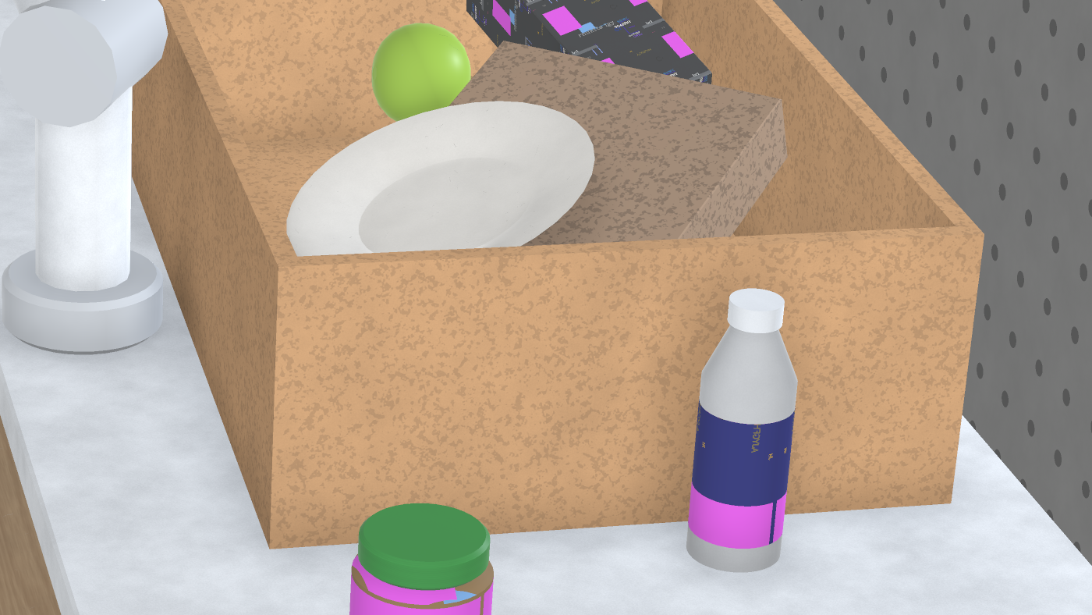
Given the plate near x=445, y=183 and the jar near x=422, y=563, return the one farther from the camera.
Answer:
I'd go with the plate.
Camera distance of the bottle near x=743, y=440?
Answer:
Approximately 1.86 meters.
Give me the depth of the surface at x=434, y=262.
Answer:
Estimated at 1.84 meters.
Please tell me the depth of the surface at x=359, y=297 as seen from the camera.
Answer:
It's 1.84 meters away.
